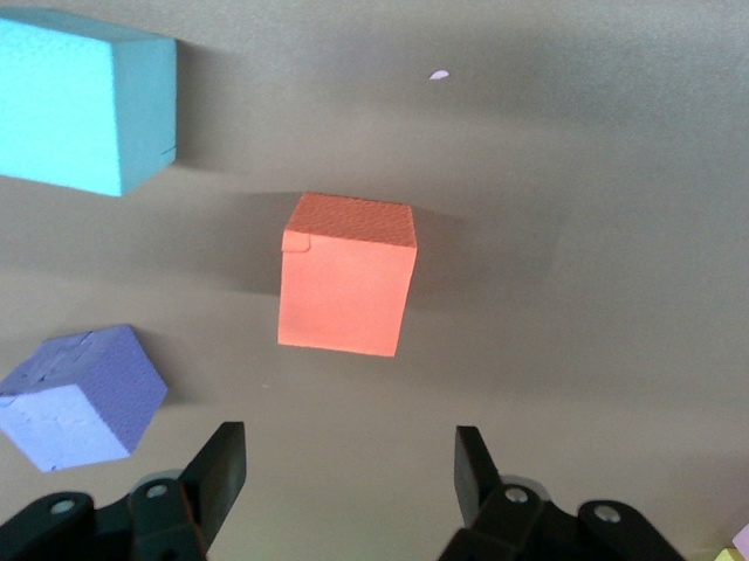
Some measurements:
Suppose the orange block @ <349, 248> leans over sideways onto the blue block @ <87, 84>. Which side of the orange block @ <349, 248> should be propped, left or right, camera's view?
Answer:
left
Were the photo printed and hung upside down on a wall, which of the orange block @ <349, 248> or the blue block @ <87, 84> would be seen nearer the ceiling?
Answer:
the orange block
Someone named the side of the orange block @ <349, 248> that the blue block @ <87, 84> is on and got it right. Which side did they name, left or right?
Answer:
left
